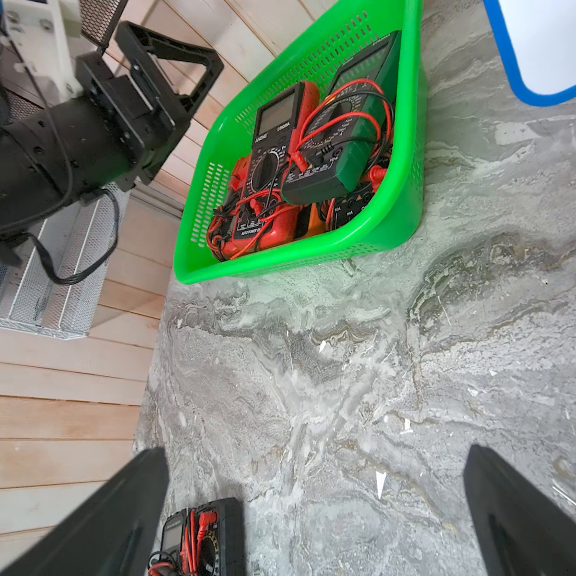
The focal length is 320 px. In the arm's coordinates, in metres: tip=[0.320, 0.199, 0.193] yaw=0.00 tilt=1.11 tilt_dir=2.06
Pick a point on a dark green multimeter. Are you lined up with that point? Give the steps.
Dark green multimeter: at (338, 150)
Where the gripper would land if it went straight down: (511, 459)
Gap right in the image: about -0.048 m
Gap up in the image: about 0.210 m
Image right, in the arm's axes = (cos(yaw), sin(yaw)) = (cos(0.00), sin(0.00)) = (1.000, 0.000)
Image up, in the arm's axes = (-sin(yaw), cos(yaw)) = (0.000, 1.000)
Move = gap right * image right + gap up * image up = -0.048 * (1.000, 0.000) + 0.210 * (0.000, 1.000) = (-0.048, 0.210) m
New position = tip + move = (0.320, 0.199) + (-0.048, 0.210) = (0.272, 0.409) m
Length of the move = sqrt((-0.048)^2 + 0.210^2) = 0.215 m
Lined up (within 0.02 m)? 0.215 >= 0.02, so no
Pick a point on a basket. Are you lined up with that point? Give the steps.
Basket: at (354, 22)
Where the gripper would land if it went straight down: (511, 459)
Gap right in the image: about -0.039 m
Gap up in the image: about 0.400 m
Image right, in the arm's axes = (cos(yaw), sin(yaw)) = (cos(0.00), sin(0.00)) = (1.000, 0.000)
Image up, in the arm's axes = (-sin(yaw), cos(yaw)) = (0.000, 1.000)
Move = gap right * image right + gap up * image up = -0.039 * (1.000, 0.000) + 0.400 * (0.000, 1.000) = (-0.039, 0.400) m
New position = tip + move = (0.320, 0.199) + (-0.039, 0.400) = (0.281, 0.599) m
Length of the move = sqrt((-0.039)^2 + 0.400^2) = 0.402 m
Lined up (within 0.02 m)? 0.402 >= 0.02, so no
